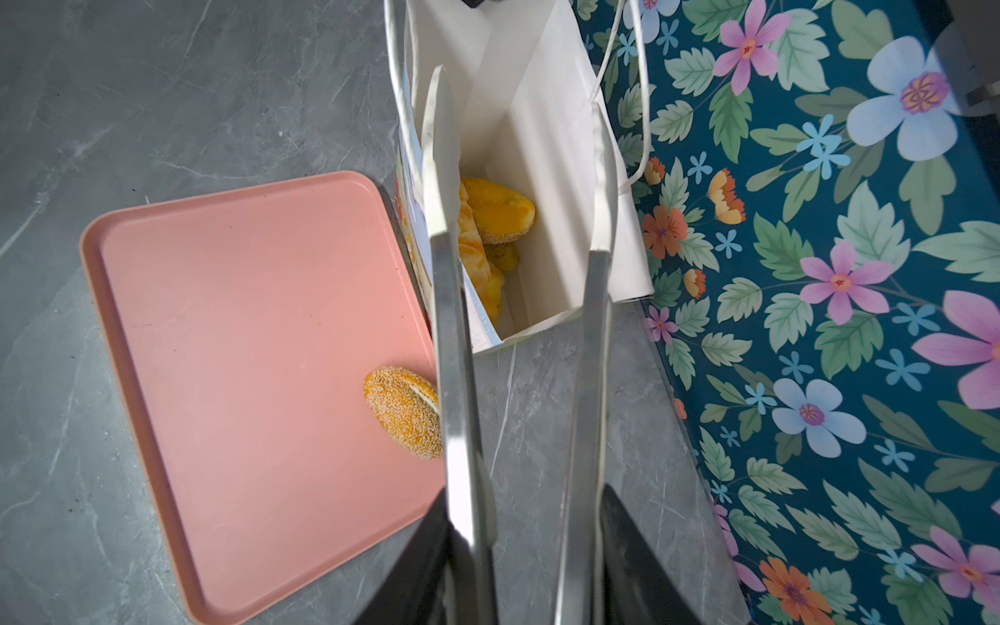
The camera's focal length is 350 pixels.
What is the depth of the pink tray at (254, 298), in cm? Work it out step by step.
Real size ≈ 38.6 cm
Edges: (224, 193), (336, 566)
Apparent size = sqrt((336 - 224)^2 + (566 - 193)^2) = 389 px
Depth = focal length * real size / apparent size = 350 * 38.6 / 389 = 34.7 cm
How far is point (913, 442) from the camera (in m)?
0.33
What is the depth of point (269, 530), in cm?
34.3
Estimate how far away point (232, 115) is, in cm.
40.1
